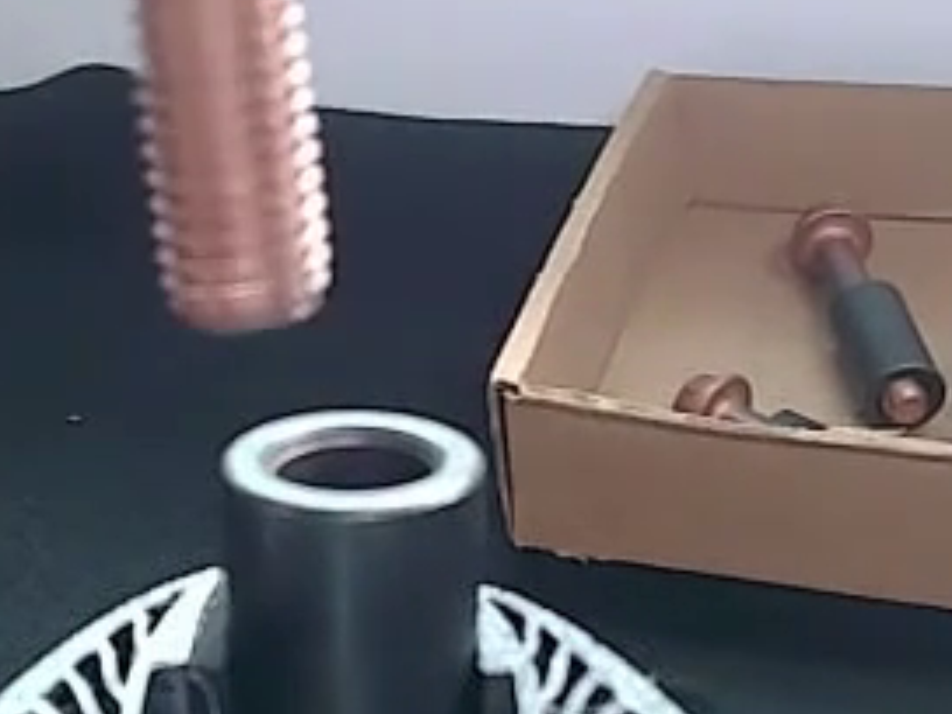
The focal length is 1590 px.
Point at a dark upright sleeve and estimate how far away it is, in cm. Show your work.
Pixel: (351, 698)
Endpoints: (225, 679), (477, 679)
Apparent size = 477 - 225 = 252 px
Real size ~ 1.9 cm
Depth = focal length * real size / apparent size = 1590 * 1.9 / 252 = 12.0 cm
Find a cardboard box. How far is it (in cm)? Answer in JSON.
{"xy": [894, 505], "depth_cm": 28.7}
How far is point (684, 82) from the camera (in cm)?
41.0
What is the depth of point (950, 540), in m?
0.287
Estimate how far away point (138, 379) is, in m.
0.407
